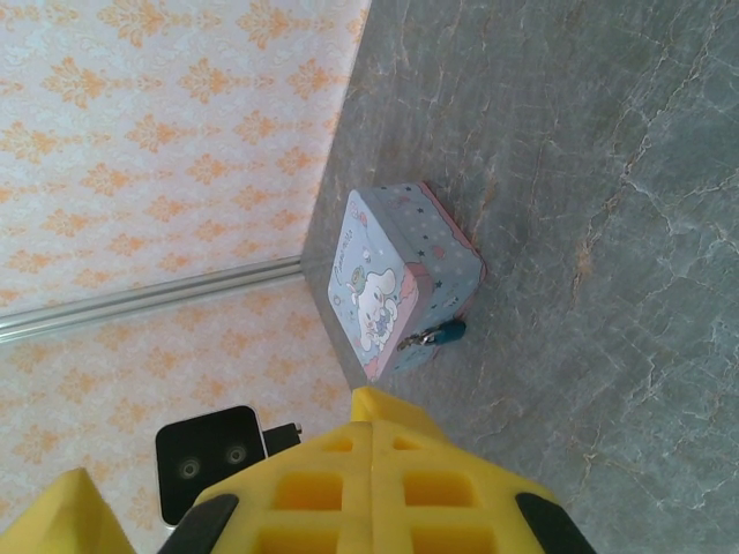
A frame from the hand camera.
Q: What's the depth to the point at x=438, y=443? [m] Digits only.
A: 0.079
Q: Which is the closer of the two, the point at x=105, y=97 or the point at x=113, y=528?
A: point at x=113, y=528
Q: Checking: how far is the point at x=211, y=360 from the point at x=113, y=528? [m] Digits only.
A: 0.720
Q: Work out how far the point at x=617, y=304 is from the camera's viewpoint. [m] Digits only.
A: 0.287
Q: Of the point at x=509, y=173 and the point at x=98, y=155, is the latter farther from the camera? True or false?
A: True
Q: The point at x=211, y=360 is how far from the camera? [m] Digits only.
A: 0.786
